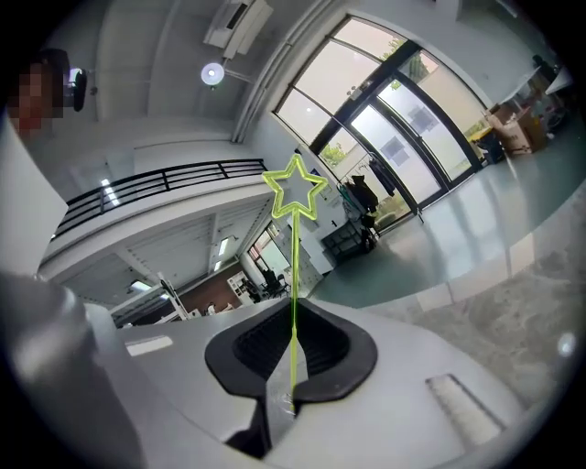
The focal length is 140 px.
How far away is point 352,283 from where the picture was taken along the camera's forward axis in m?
1.992

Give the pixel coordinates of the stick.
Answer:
[294,302]

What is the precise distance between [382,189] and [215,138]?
454.7 cm

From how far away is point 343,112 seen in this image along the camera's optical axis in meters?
2.271

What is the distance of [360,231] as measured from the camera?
2.742m

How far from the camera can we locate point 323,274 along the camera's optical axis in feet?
11.004

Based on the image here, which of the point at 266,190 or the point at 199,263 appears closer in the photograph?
the point at 266,190

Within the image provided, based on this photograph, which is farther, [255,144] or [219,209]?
[255,144]

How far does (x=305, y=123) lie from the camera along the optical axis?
2901 mm

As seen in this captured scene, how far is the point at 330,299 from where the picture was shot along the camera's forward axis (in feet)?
6.791

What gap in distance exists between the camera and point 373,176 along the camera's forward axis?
2.452 meters

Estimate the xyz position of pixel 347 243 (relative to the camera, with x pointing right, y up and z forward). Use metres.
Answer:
(1.195, -0.257, 2.987)

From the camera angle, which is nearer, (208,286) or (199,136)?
(199,136)

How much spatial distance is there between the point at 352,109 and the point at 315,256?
3.348m

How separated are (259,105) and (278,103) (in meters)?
0.551

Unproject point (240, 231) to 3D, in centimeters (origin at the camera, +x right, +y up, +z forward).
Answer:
(-189.2, 1.8, 466.5)

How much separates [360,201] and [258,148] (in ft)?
10.691

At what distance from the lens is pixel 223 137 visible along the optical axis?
11.200 ft
